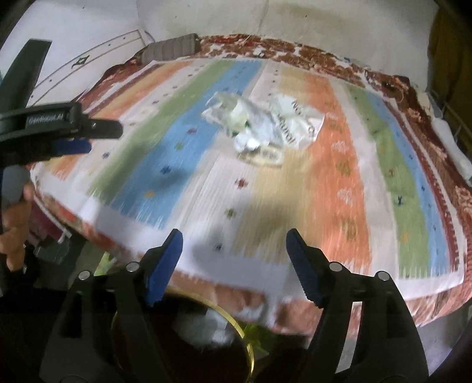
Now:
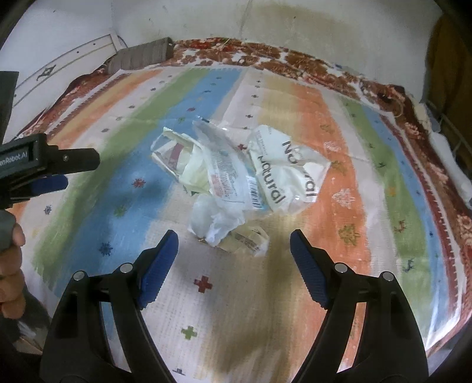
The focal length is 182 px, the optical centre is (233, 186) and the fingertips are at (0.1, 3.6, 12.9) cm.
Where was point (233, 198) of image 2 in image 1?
[261, 129]
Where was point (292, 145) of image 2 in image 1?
[299, 104]
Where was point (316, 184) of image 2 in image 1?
[316, 128]
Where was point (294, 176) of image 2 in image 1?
[301, 124]
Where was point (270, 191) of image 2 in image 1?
[285, 136]
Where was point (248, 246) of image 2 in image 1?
[272, 158]
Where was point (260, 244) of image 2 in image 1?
[279, 156]
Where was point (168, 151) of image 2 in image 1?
[216, 109]
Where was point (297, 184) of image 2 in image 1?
[303, 129]
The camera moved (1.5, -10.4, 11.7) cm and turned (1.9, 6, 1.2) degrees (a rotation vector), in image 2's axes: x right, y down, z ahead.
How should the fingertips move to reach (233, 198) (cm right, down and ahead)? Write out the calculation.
In image 1: (261, 129)
Lens distortion: small
With the camera's turn undone = (261, 129) rotated by (-1.9, -6, -1.2) degrees = (240, 136)
Parallax in y = 136 - 198 = -62 px
Pixels from centre = 136 - 186 = -50 px
Depth = (focal length × move down - pixels from centre × move ahead) / parallax = (182 × (-10.4) - (-50) × 11.7) / (-62) = (-1892.8 - (-585)) / (-62) = -1307.8 / (-62) = 21.1 cm
Right of the camera = (x - centre x) × depth / focal length = (233 - 233) × 21.1 / 182 = 0.0 cm
Down from the camera = (y - centre y) × depth / focal length = (198 - 186) × 21.1 / 182 = 1.4 cm
Offset = (right, down, depth) - fingertips = (0.0, 1.4, 21.1) - (0.1, 3.6, 12.9) = (-0.1, -2.2, 8.2) cm
Between the fingers? no
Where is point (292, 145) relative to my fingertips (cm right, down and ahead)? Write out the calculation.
In image 1: (299, 104)
Lens distortion: too large to triangulate
Estimated depth ≈ 21.9 cm
Right of the camera ≈ 7.5 cm
Down from the camera ≈ -5.2 cm
Offset = (right, down, depth) - fingertips = (7.5, -5.2, 21.9) - (0.1, 3.6, 12.9) = (7.4, -8.8, 9.0) cm
Between the fingers? no
